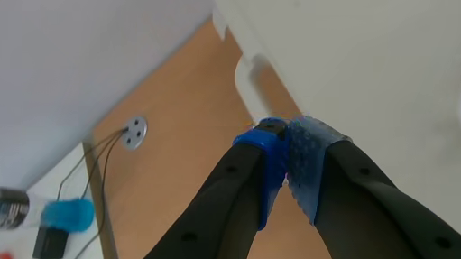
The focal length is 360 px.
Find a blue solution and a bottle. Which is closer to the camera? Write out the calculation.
Blue solution: at (73, 215), depth ~ 70.3 cm
Bottle: at (4, 208), depth ~ 58.5 cm
Compare the depths: 58.5 < 70.3
Answer: bottle
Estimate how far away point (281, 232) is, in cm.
51.7
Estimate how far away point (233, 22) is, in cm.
37.7
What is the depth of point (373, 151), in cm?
26.0
